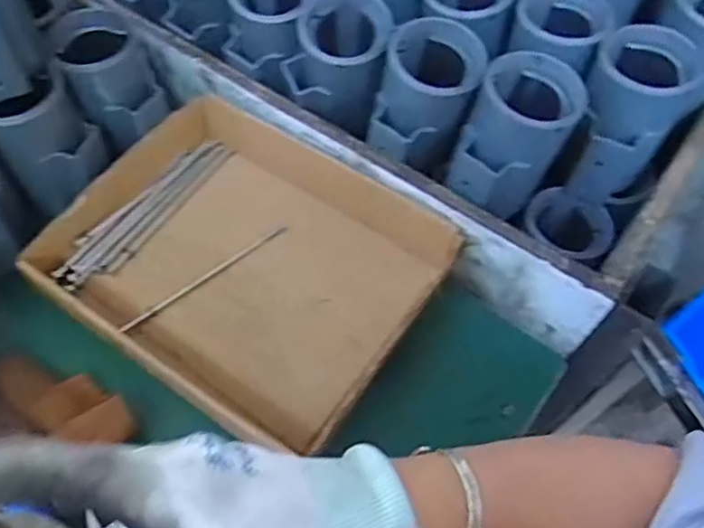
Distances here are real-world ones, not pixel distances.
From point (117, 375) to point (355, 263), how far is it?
0.767 ft

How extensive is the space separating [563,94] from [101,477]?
0.443 meters

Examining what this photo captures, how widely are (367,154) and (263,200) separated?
4.35 inches

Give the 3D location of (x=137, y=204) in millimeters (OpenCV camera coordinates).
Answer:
(-204, -56, 587)

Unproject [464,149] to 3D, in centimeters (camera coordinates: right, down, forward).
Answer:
(9.4, -9.6, 53.2)

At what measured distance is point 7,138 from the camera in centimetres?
52.0

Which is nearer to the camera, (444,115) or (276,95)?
(444,115)

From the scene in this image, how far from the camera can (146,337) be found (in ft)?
1.749

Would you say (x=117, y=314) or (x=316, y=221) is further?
(x=316, y=221)

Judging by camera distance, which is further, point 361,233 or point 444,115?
point 361,233

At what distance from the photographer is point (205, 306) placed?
55.0 cm

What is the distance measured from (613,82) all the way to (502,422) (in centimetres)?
29.3

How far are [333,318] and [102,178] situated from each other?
0.248m

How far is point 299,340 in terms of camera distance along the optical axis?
0.550 metres

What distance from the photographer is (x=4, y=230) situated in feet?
1.696

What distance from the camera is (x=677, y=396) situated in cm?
60.2

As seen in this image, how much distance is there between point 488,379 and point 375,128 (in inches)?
9.23

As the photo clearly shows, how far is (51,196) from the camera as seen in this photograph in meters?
0.569

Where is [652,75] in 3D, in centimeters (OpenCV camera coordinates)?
(25.8, -16.2, 55.5)

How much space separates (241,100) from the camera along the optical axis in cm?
60.7

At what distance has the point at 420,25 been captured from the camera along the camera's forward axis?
53.9 cm
